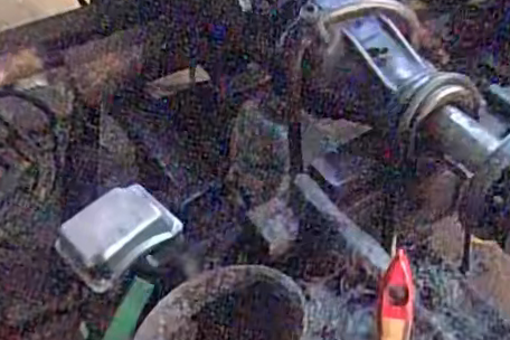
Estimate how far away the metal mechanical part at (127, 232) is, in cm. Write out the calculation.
Edge pixels: (71, 270), (159, 201)
Real size ≈ 9.2 cm
Size in the image = √((159 - 71)² + (270 - 201)²) = 112 px
Focal length ≈ 670 px
Depth = focal length · real size / size in the image = 670 · 9.2 / 112 = 55.0 cm
